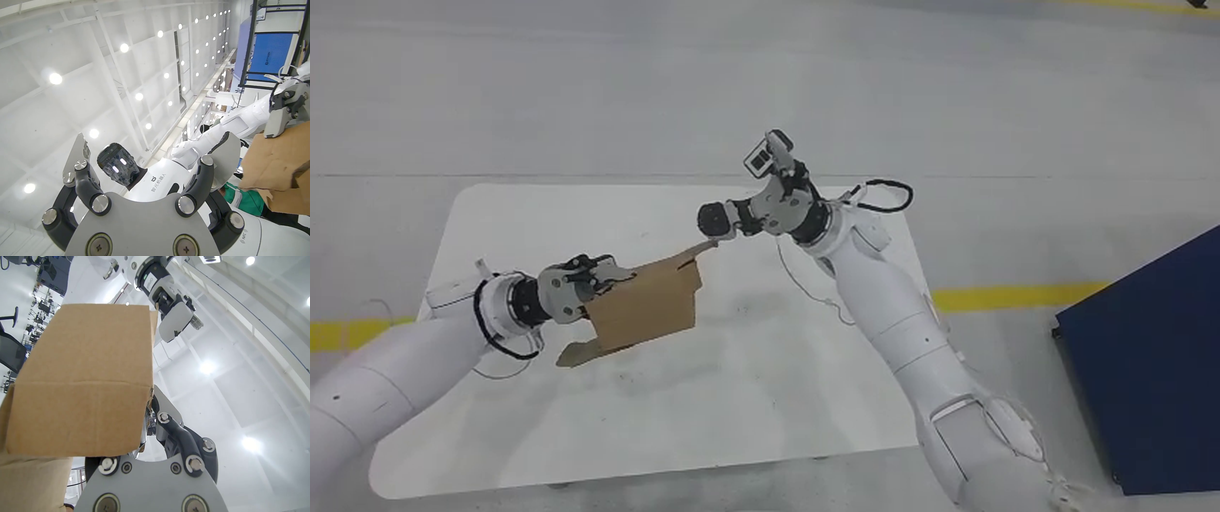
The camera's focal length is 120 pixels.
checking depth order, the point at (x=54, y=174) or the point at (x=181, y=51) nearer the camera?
the point at (x=54, y=174)

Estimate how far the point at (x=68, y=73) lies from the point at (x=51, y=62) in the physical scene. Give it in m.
0.34 m

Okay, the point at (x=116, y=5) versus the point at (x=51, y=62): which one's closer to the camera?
the point at (x=51, y=62)

